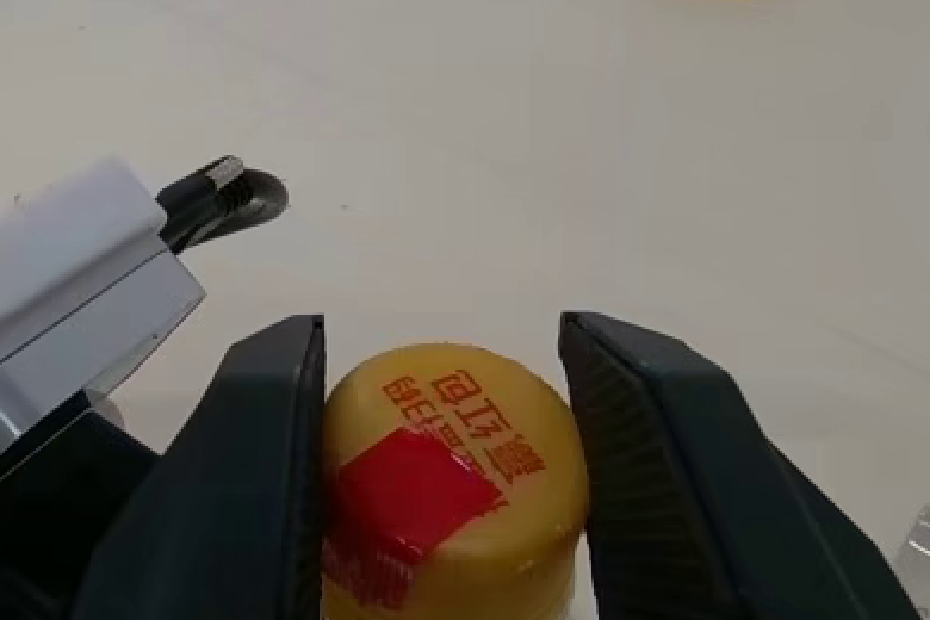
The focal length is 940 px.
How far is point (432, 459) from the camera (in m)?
0.08
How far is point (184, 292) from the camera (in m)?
0.13
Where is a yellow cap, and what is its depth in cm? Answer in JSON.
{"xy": [456, 463], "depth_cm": 8.4}
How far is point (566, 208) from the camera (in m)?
0.42
